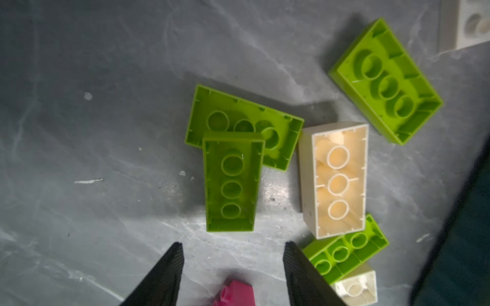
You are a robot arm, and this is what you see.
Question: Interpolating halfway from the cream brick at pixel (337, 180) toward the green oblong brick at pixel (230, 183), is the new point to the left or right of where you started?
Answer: Left

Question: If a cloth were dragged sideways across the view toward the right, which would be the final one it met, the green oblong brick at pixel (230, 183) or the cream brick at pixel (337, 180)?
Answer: The cream brick

